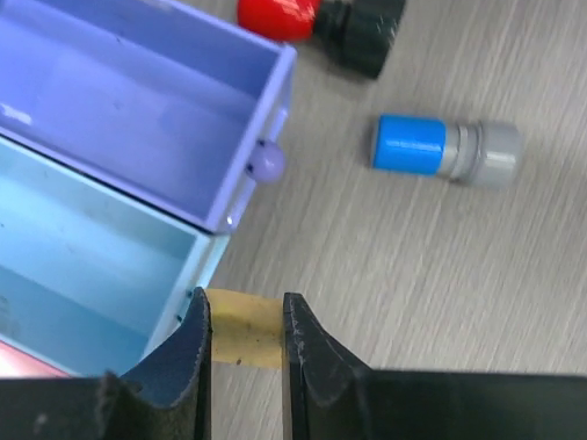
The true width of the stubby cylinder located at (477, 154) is 1.0 inches.
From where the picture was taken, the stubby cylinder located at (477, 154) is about 8.2 inches away.
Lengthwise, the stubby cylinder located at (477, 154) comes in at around 2.6 inches.
